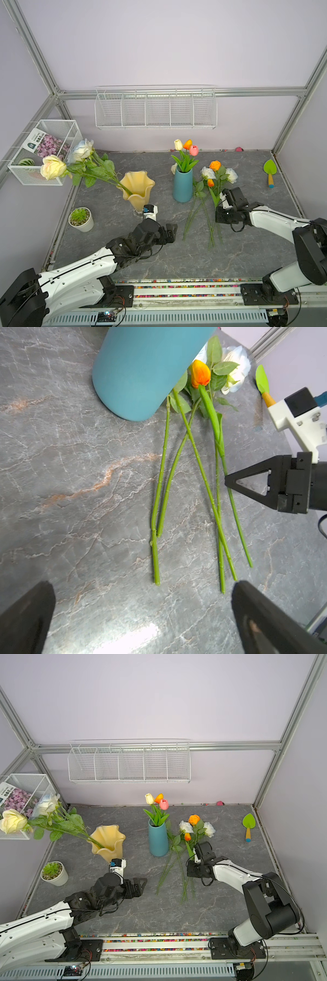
Input: lateral offset of the orange tulip at (200, 374) from the end effector's fingertips. Tell me briefly.
Output: For the orange tulip at (200, 374): 10.1 cm right.
Input: To aim straight at the orange tulip at (200, 374), how far up or down in the tool frame should the gripper travel? Tell me briefly.
Output: Should be 10.1 cm up.
Input: How far must the jaws travel forward to reach the level of the orange tulip at (200, 374)? Tell me briefly.
Output: Roughly 29.4 cm.
